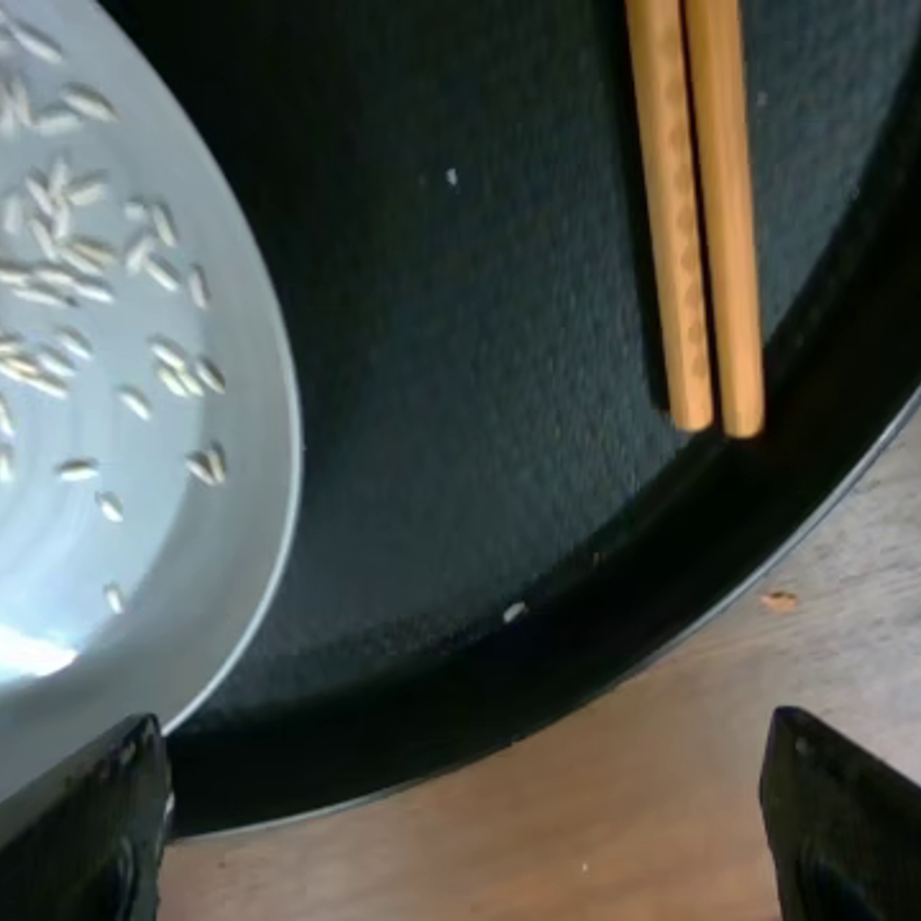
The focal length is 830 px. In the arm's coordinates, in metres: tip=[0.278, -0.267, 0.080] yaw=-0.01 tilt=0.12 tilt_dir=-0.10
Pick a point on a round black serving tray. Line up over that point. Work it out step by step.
Round black serving tray: at (497, 438)
Where the gripper would land: (421, 443)
Offset right in the image: about 0.016 m
Offset up in the image: about 0.001 m
Image right, in the arm's axes = (cos(yaw), sin(yaw)) = (cos(-0.01), sin(-0.01)) = (1.000, -0.010)
Image up, in the arm's axes = (-sin(yaw), cos(yaw)) = (0.010, 1.000)
Move = offset right * image right + offset up * image up = 0.016 * (1.000, -0.010) + 0.001 * (0.010, 1.000) = (0.016, 0.001) m
New position = tip + move = (0.278, -0.267) + (0.016, 0.001) = (0.294, -0.266) m
Distance to move = sqrt(0.016^2 + 0.001^2) = 0.016 m
Lined up to begin with (within 0.02 m)? 0.016 < 0.02, so yes
